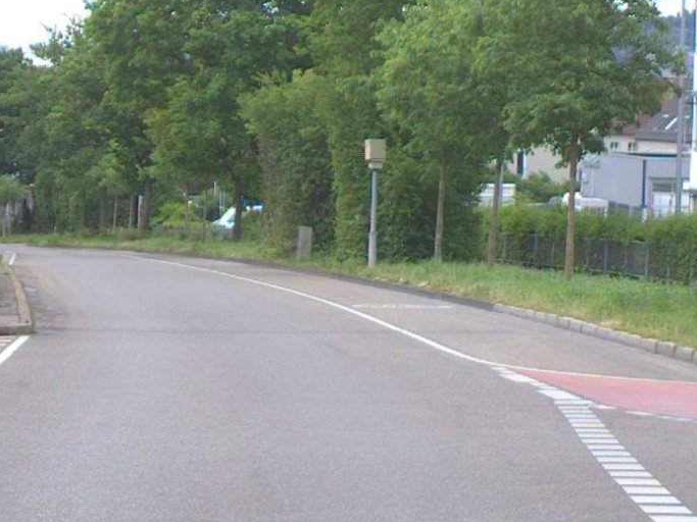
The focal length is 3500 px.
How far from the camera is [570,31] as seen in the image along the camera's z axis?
58786 millimetres

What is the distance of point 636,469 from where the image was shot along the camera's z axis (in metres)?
21.4

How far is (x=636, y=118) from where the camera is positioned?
195ft

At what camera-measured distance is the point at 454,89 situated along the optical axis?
223 feet

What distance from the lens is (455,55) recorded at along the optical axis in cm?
6677

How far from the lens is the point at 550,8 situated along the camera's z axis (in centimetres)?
5993
